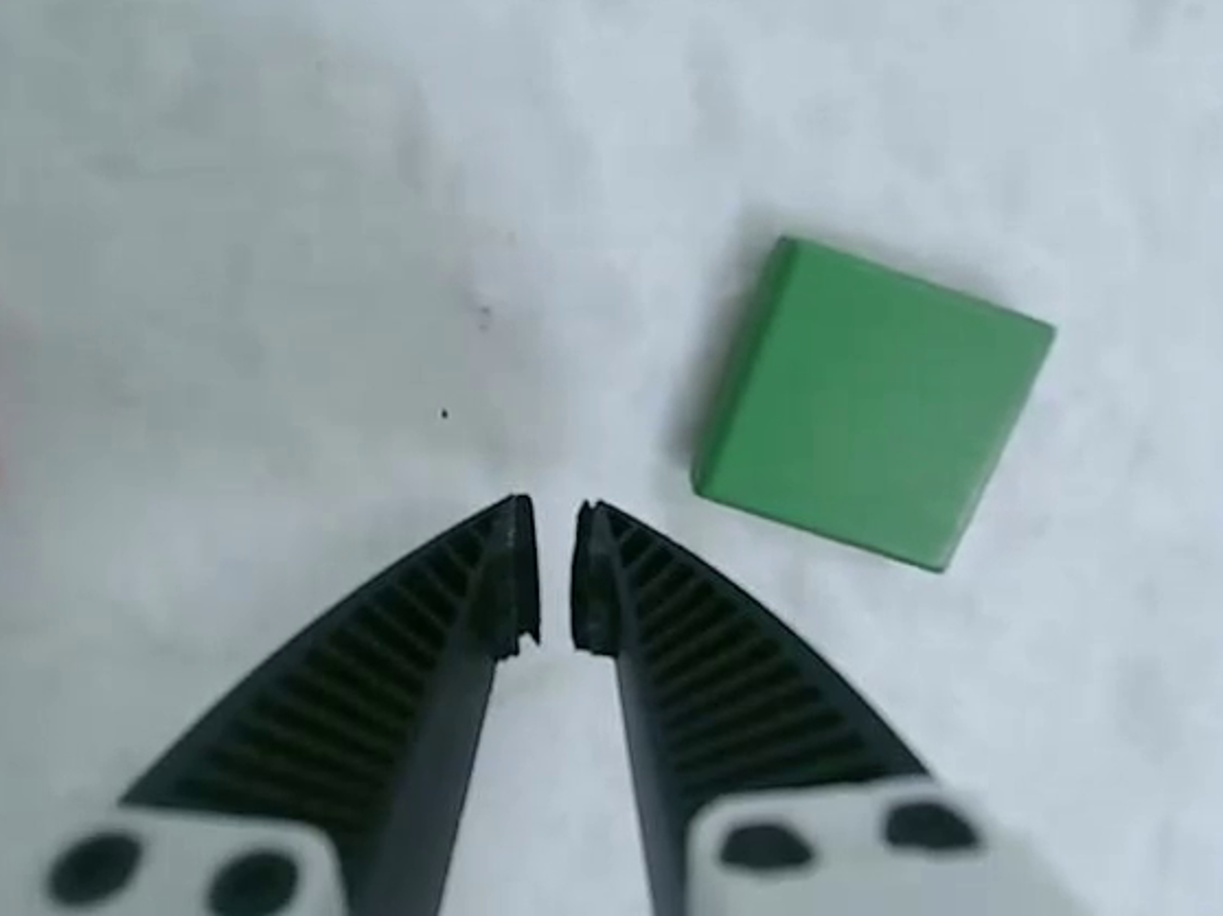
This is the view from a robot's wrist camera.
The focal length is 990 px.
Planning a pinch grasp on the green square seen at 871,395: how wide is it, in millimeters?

About 37 millimeters.

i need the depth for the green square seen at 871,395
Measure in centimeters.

12.8 centimeters, roughly.

